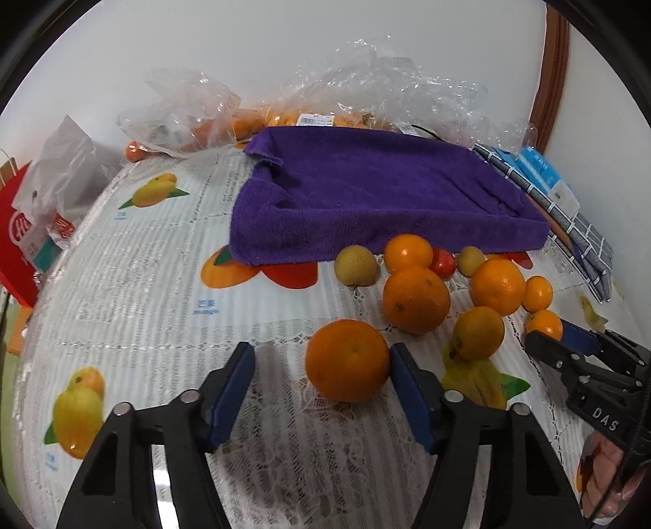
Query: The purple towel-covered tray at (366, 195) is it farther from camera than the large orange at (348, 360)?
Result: yes
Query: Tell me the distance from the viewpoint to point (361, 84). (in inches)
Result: 13.8
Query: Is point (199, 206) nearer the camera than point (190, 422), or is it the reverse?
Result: point (190, 422)
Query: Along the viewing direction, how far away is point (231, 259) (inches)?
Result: 6.7
